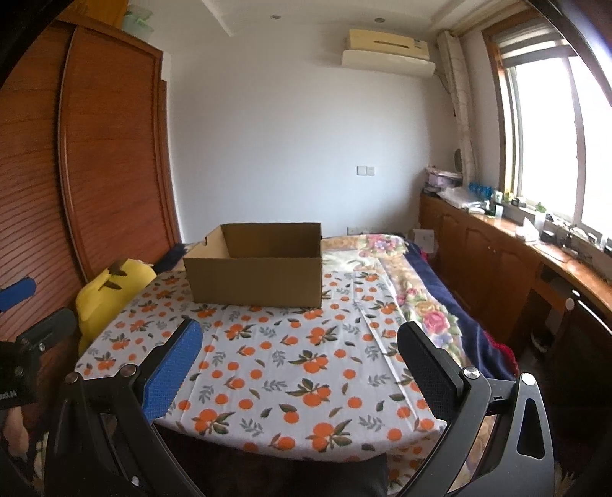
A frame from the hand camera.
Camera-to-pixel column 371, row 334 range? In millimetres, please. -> 419
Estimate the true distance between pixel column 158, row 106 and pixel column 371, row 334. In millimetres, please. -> 1550
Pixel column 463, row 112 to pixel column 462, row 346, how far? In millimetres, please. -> 1938
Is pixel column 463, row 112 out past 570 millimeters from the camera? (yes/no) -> Yes
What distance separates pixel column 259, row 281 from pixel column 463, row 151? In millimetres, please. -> 2116
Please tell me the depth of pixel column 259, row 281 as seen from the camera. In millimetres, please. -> 483
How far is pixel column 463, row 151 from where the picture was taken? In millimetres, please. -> 1578
